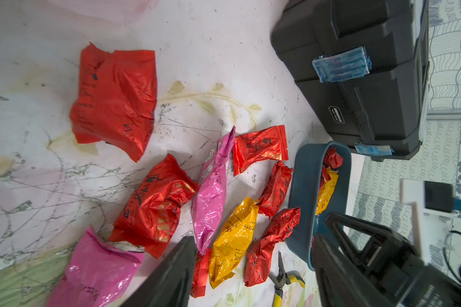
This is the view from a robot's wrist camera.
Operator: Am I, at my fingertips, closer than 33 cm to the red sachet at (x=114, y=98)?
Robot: Yes
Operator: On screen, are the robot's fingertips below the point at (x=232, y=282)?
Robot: No
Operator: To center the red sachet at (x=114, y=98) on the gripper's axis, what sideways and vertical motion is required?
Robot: Left: 11.3 cm and up: 5.2 cm
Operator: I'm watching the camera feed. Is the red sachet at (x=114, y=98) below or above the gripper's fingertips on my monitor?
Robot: Above
